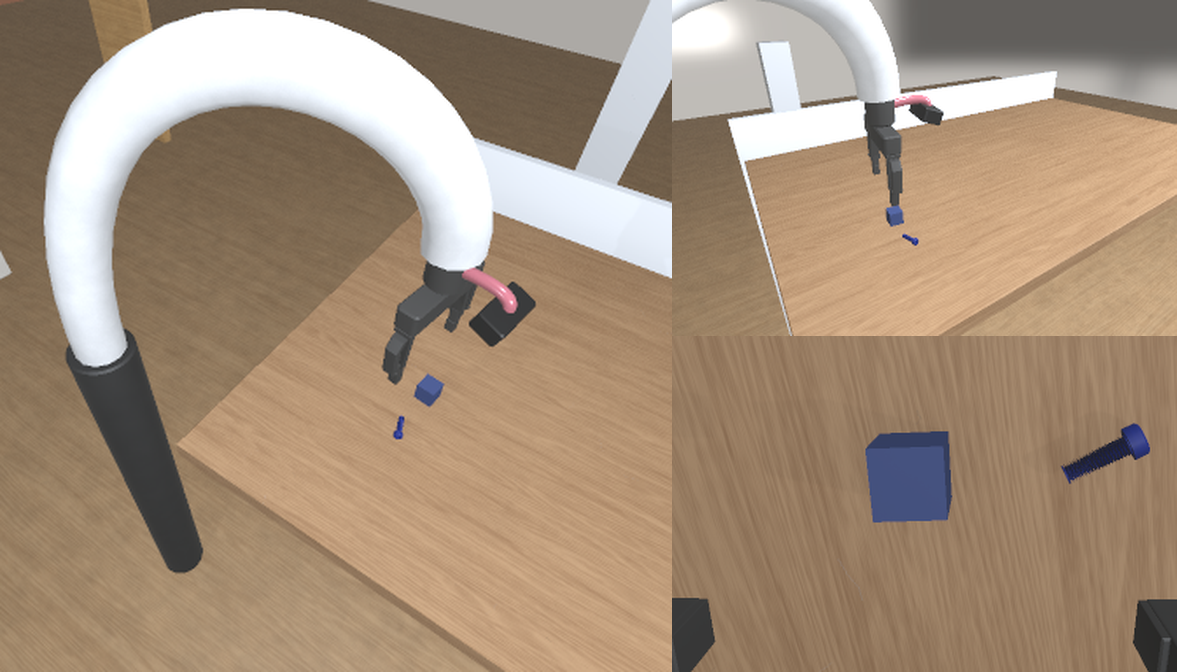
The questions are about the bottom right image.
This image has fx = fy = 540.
### Along the hand's own axes, what displacement gets it to the bolt located at (1110, 453)?
right by 2.5 inches / up by 1.0 inches / forward by 2.9 inches

### What's the approach distance from the fingertips to the cube located at (910, 475)?
around 2.3 inches

### The cube located at (910, 475) is the target. How far do I shift sideways and vertically to align?
left by 0.3 inches / up by 0.8 inches

